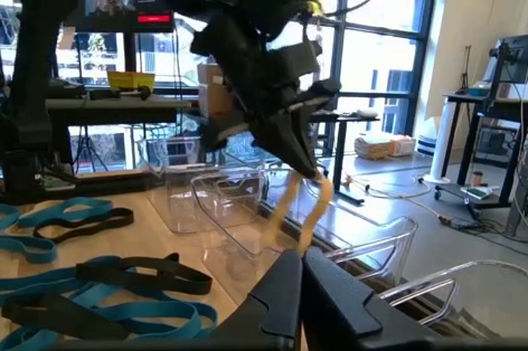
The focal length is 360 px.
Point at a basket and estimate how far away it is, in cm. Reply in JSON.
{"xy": [124, 79], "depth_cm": 127.4}
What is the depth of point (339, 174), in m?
3.676
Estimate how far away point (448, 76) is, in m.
5.322
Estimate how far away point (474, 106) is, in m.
3.244
